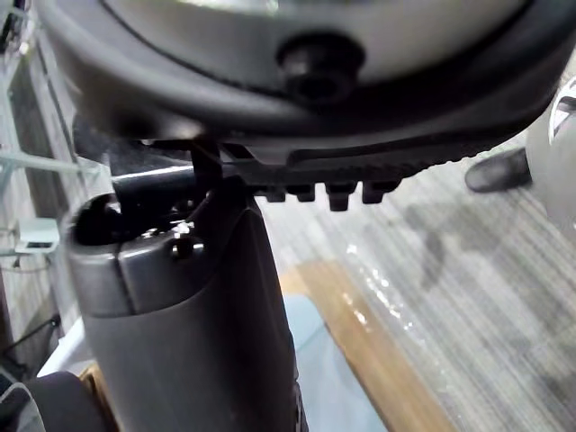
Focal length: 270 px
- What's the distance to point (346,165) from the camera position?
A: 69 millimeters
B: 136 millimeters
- A
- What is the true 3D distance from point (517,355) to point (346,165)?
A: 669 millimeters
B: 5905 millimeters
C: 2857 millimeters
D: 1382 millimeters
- A
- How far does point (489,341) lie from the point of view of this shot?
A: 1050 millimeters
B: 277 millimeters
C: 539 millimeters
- C
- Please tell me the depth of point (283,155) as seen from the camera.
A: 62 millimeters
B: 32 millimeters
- A
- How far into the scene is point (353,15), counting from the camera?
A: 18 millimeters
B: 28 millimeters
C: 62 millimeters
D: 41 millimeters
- D
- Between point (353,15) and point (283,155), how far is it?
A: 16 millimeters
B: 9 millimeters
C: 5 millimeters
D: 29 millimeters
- D
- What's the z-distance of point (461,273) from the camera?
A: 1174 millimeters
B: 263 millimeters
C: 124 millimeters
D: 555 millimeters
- D
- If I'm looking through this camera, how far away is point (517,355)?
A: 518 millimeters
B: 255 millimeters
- A
